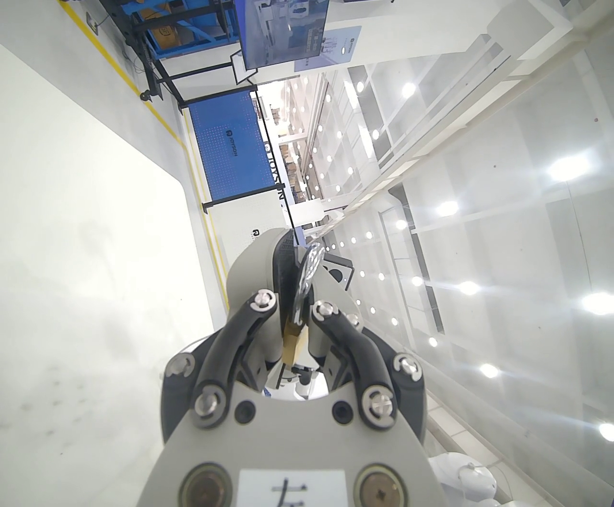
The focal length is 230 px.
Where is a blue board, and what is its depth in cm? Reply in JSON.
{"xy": [231, 145], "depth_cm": 295.0}
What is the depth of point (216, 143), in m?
2.935
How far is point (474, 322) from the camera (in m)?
5.471
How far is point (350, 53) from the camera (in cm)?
277.0
